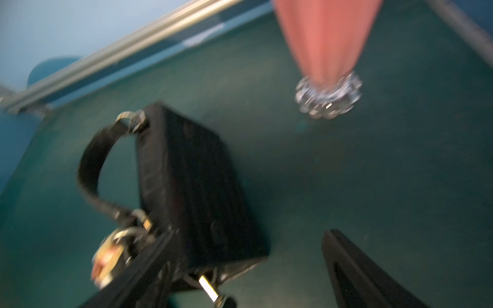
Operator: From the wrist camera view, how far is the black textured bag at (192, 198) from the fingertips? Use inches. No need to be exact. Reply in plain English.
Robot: Straight-line range from the fingertips to the black textured bag at (192, 198): 4in.
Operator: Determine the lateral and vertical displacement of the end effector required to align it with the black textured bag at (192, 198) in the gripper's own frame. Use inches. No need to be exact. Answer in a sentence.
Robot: Aligning the claw with the black textured bag at (192, 198) in the tool frame takes 2in to the left and 1in down.
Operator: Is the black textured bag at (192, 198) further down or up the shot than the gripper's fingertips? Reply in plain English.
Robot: The black textured bag at (192, 198) is further up in the shot.
